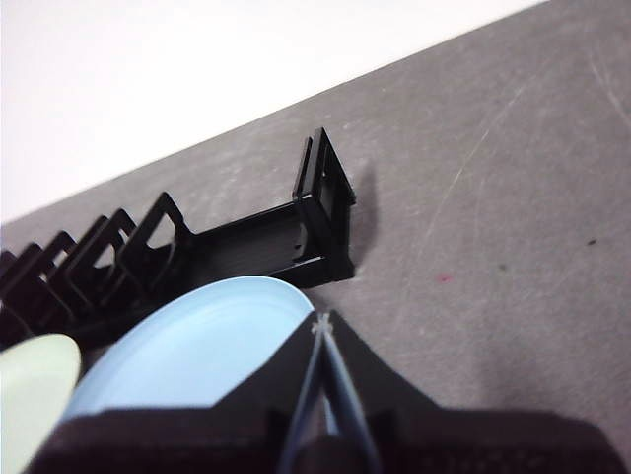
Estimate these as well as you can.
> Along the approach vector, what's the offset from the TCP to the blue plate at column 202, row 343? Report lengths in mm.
165 millimeters.
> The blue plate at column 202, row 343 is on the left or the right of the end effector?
Left.
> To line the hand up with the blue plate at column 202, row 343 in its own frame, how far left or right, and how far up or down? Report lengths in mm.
Left by 89 millimeters, then down by 122 millimeters.
